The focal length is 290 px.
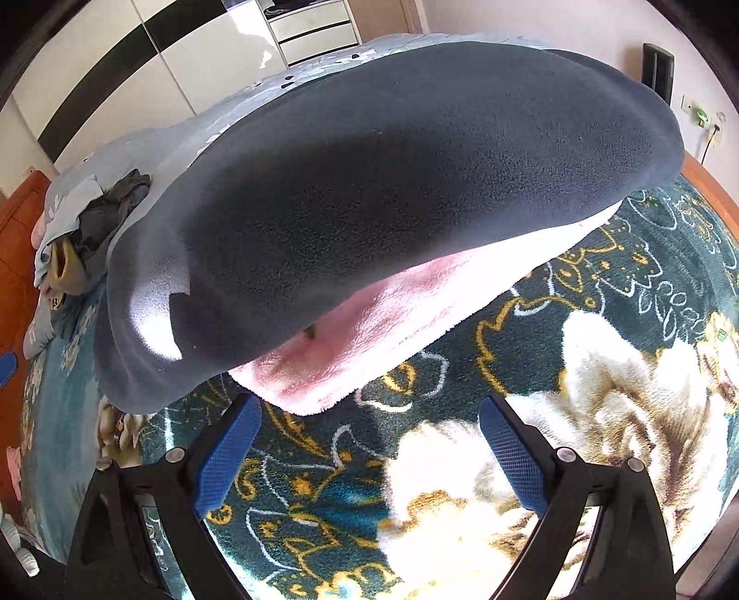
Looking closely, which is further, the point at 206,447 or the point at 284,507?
the point at 284,507

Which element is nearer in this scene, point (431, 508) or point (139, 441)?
point (431, 508)

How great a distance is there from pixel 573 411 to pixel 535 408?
0.027 metres

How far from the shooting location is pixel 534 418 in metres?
0.139

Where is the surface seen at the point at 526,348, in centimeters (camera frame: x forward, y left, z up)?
(15.8, -9.9, -2.0)

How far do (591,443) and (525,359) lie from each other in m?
0.073

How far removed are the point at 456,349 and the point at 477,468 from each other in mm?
76

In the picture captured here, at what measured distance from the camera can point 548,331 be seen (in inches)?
6.20

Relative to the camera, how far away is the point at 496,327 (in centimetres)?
16.9

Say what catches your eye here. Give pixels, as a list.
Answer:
- garment (393, 176)

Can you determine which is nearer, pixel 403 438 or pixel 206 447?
pixel 206 447

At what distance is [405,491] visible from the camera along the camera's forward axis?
0.146m

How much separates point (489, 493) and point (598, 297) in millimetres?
151

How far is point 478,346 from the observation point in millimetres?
168

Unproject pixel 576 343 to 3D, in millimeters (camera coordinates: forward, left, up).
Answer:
(148, -134, -17)

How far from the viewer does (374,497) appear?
0.148m

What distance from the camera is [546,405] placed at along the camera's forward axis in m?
0.139

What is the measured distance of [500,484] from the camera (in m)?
0.132
